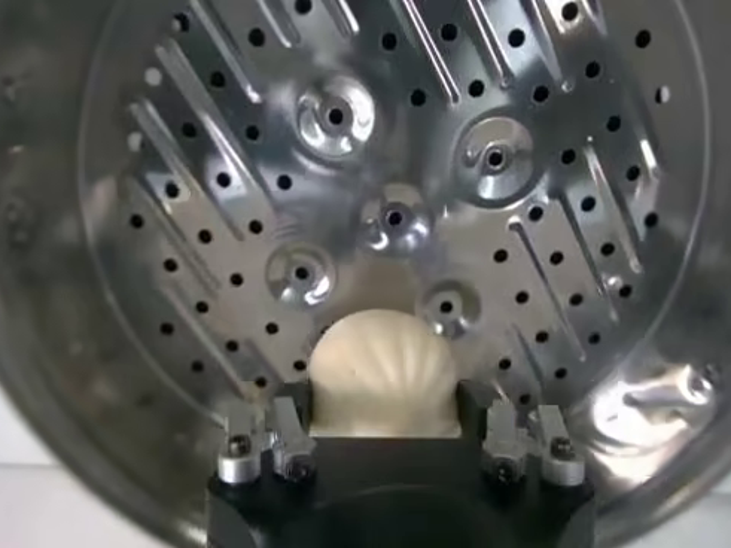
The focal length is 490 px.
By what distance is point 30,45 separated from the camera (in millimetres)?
165

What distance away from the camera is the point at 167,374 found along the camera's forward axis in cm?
23.2

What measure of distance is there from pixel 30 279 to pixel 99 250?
3.1 centimetres

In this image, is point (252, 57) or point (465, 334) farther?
point (465, 334)

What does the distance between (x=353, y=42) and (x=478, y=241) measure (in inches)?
3.97

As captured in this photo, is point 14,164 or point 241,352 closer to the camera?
point 14,164

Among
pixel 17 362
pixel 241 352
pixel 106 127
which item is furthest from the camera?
pixel 241 352

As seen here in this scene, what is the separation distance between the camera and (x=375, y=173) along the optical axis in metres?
0.212

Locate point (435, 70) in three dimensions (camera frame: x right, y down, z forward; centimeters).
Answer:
(2.8, -8.2, 19.8)

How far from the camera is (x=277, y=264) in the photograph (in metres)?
0.226

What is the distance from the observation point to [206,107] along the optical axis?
201mm

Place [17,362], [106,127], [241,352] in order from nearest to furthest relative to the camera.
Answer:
[17,362] → [106,127] → [241,352]

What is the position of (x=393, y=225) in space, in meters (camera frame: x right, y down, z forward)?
(0.013, -0.022, 0.222)

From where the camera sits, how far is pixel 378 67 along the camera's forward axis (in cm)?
19.7

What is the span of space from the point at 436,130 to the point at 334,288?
3.33 inches

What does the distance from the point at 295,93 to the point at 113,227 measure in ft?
0.323

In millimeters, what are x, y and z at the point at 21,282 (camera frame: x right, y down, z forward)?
(-130, 3, 181)

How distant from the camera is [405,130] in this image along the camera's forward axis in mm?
206

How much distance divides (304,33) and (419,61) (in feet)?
0.154

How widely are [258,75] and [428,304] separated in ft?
0.413

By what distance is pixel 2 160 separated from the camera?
170 millimetres

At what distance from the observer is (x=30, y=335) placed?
18.2 centimetres

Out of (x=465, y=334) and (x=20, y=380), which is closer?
(x=20, y=380)
